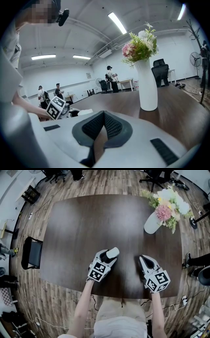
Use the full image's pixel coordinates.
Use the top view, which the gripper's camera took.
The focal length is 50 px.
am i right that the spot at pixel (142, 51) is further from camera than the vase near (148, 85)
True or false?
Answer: False.
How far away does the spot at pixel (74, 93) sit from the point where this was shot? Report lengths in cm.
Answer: ~332.0 centimeters.
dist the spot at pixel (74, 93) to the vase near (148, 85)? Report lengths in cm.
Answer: ~399.1 centimeters.
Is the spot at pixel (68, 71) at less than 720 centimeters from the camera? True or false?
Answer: True.
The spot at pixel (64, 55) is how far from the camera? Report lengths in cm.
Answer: ~228.3 centimeters.
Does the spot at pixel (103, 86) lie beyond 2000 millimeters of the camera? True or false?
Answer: True.
